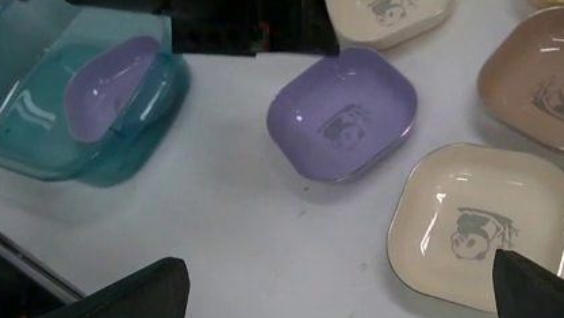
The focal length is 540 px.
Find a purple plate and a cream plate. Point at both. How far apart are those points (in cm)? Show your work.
Purple plate: pixel (342, 115), depth ~ 57.0 cm
Cream plate: pixel (474, 200), depth ~ 48.5 cm
Difference across the image ~ 15.1 cm
Depth difference = 57.0 - 48.5 = 8.5 cm
Straight-line distance = sqrt(difference across the image**2 + depth difference**2) = sqrt(15.1**2 + 8.5**2) = 17.3 cm
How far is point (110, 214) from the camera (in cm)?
61.1
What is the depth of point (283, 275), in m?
0.51
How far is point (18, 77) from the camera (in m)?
0.78
